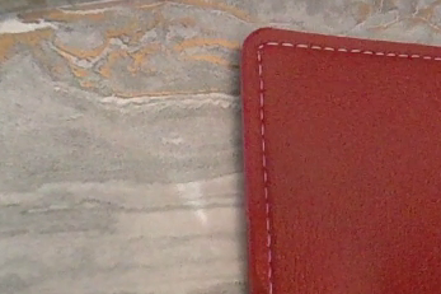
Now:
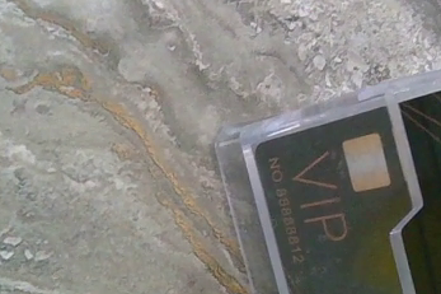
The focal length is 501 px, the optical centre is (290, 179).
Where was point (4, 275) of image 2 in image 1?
out of view
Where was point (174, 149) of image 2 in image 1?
out of view
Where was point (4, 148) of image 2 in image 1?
out of view
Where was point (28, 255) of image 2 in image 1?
out of view
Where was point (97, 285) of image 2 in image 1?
out of view
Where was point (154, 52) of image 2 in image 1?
out of view
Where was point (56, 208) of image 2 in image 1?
out of view
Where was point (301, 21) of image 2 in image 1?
out of view
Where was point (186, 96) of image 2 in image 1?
out of view
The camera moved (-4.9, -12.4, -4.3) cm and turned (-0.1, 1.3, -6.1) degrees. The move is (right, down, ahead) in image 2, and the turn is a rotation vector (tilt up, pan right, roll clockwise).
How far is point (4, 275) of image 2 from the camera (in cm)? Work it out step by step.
In image 1: out of view, so can't triangulate
Estimated depth ≈ 10.0 cm
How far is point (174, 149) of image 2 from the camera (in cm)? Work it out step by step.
In image 1: out of view, so can't triangulate
Estimated depth ≈ 11.8 cm
